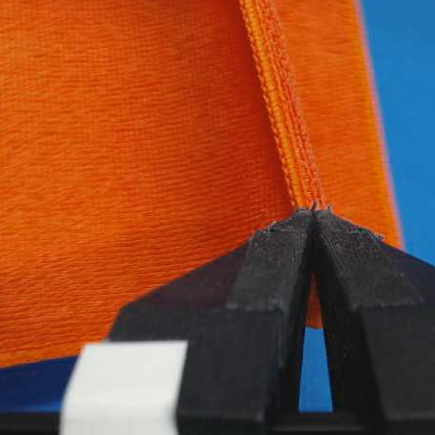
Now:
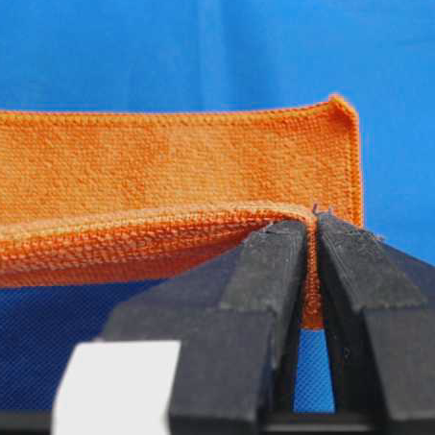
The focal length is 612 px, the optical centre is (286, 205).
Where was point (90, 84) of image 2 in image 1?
out of view
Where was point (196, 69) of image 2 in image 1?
out of view
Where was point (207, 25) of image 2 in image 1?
out of view
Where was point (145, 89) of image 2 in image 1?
out of view
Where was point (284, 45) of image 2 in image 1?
out of view
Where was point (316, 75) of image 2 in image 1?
out of view
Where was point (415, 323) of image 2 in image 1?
on the gripper
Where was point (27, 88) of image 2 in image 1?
out of view
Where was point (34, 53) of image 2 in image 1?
out of view
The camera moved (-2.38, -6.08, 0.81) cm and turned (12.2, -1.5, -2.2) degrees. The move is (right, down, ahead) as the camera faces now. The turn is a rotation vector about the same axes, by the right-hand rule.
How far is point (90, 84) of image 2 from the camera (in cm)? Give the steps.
Match in image 1: out of view, so can't triangulate
Estimated depth ≈ 26.2 cm
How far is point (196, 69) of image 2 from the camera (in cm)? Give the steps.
Match in image 1: out of view, so can't triangulate
Estimated depth ≈ 27.1 cm
